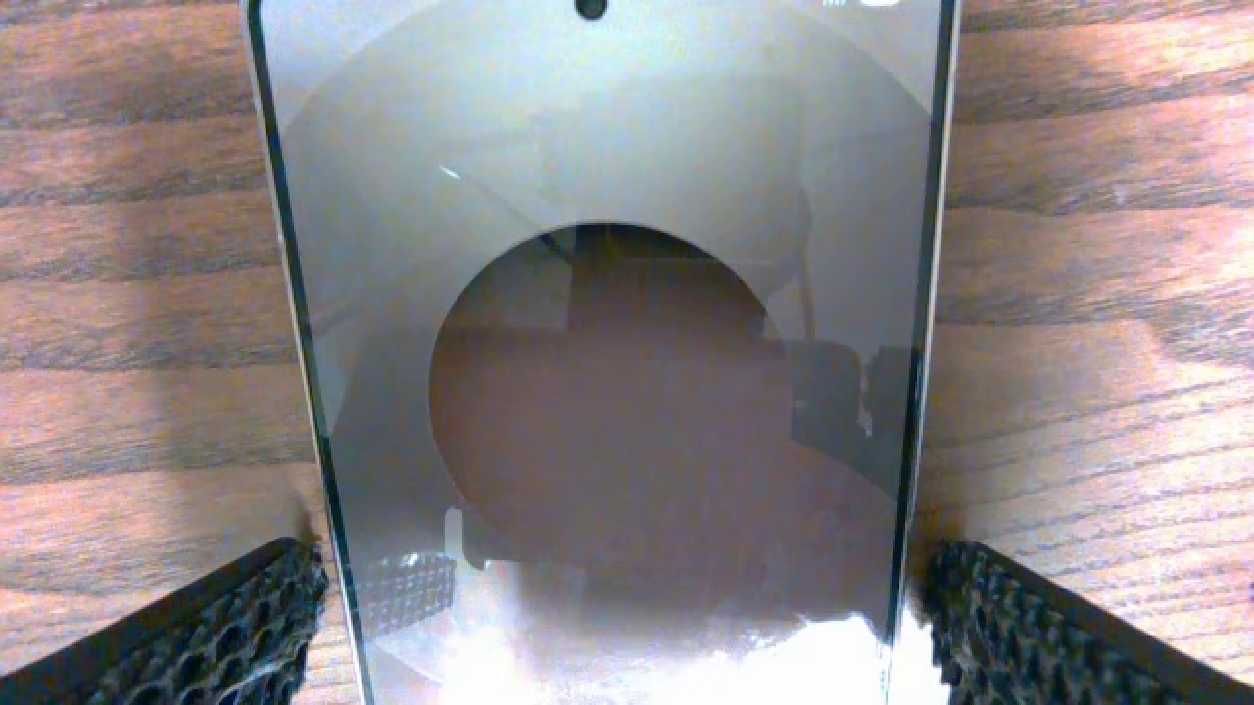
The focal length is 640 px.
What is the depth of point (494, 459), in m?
0.091
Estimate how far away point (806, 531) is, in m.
0.094
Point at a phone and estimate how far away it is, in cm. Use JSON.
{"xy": [612, 187], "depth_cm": 8.1}
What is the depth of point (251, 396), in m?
0.090
